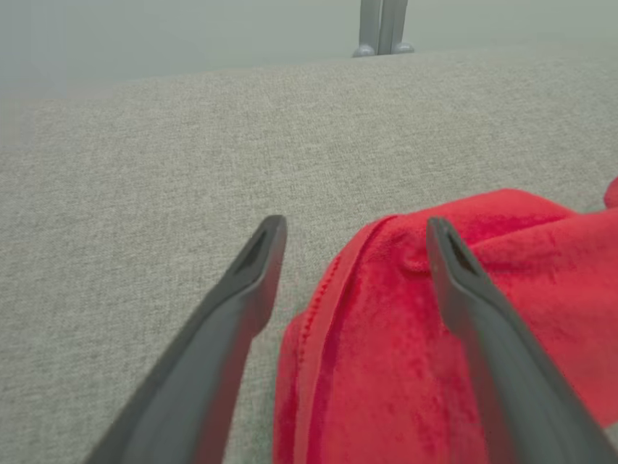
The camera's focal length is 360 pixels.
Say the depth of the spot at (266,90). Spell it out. Two hundred forty-three millimetres.
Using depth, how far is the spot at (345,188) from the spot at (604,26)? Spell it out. Seven hundred fifty-six millimetres.
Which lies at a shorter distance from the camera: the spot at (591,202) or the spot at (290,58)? The spot at (591,202).
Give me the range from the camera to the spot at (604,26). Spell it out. Five hundred seventy-one millimetres.
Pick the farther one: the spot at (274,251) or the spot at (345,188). The spot at (345,188).
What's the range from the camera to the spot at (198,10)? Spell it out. Four hundred eighty-three millimetres.
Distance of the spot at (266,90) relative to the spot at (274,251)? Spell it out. One hundred eighty-three millimetres.
